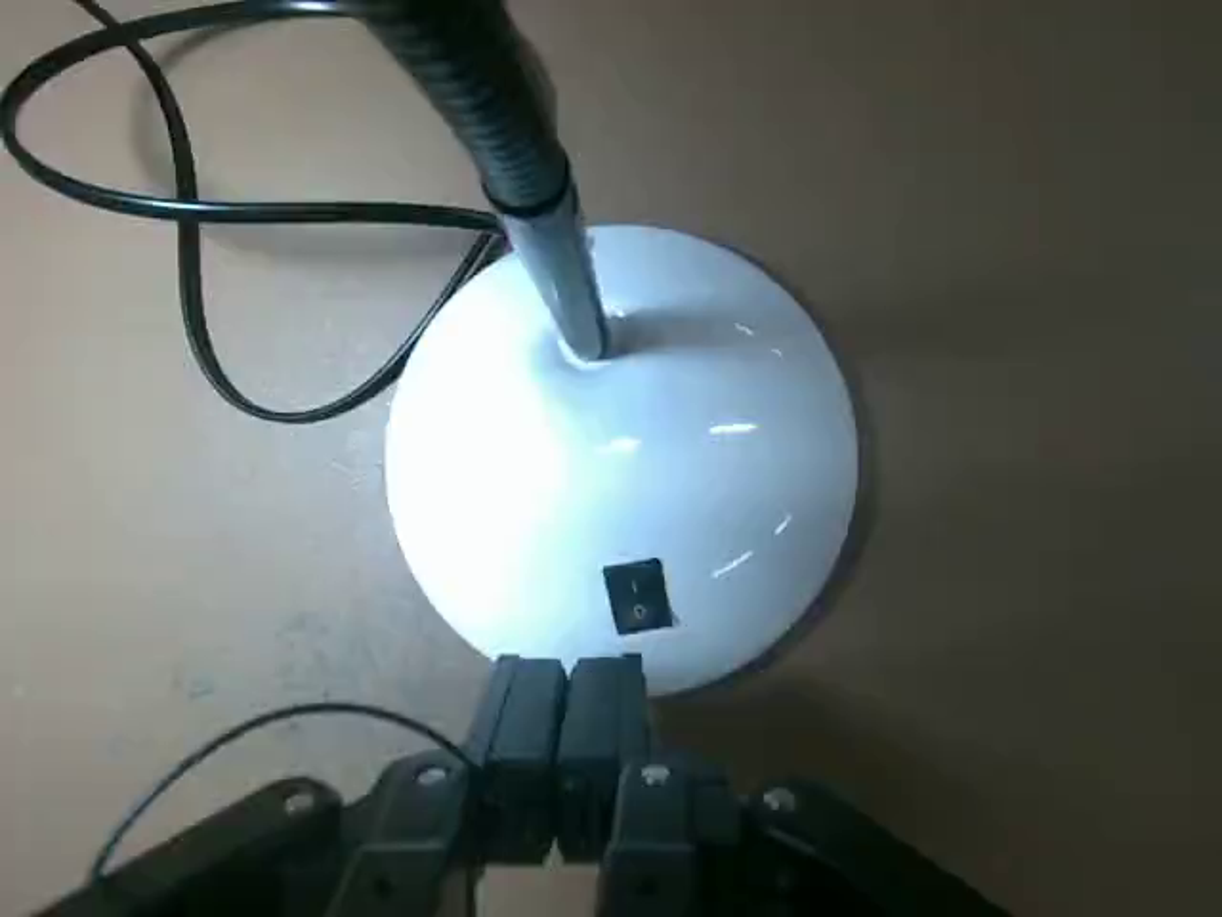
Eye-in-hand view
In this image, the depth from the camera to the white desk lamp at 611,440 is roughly 21.6 centimetres.
